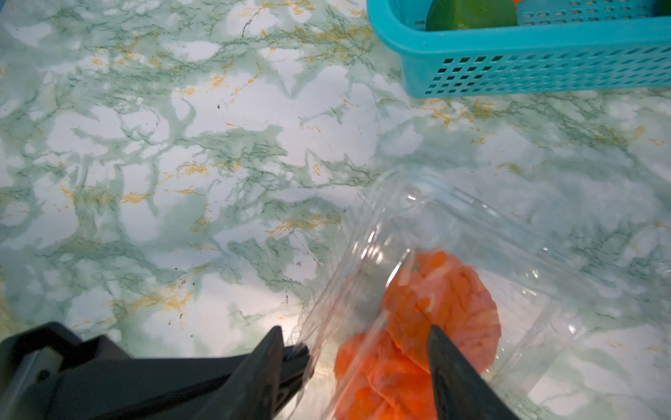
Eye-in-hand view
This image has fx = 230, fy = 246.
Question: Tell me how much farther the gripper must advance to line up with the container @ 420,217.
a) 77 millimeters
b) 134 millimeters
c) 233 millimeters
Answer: b

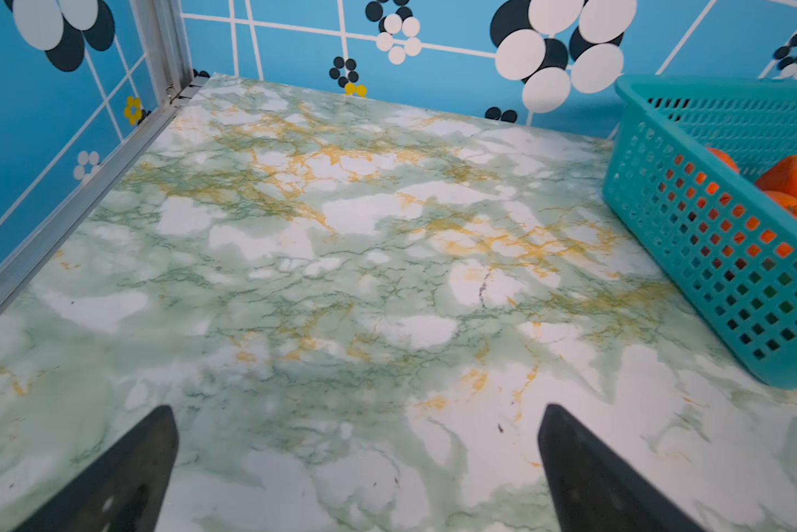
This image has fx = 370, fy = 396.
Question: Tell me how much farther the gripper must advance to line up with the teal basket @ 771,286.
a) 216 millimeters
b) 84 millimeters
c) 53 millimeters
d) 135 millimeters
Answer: d

